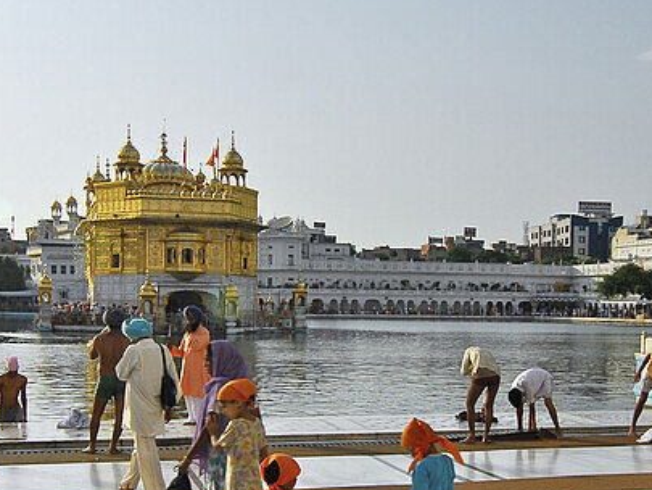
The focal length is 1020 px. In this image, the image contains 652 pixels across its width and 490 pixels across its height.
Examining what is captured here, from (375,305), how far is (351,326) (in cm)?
1552

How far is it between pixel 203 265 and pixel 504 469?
41760 millimetres

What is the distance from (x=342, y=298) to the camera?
71.3 metres

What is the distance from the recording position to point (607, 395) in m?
18.0

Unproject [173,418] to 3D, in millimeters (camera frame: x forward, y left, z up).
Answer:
(11764, 1766, -2028)

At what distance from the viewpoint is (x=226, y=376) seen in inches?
245

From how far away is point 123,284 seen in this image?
49.8m

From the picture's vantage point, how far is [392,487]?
26.6 ft

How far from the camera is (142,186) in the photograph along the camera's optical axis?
164 feet

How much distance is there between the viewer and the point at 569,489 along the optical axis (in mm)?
8133

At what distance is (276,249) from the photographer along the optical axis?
240ft

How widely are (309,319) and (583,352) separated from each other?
1253 inches

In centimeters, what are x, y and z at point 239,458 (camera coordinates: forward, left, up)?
(483, 42, -103)

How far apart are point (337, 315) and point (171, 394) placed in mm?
61909

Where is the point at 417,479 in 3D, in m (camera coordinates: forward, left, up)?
(4.66, -0.43, -1.10)

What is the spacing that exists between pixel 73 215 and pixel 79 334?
40.2 metres

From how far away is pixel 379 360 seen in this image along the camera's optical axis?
27.6 metres
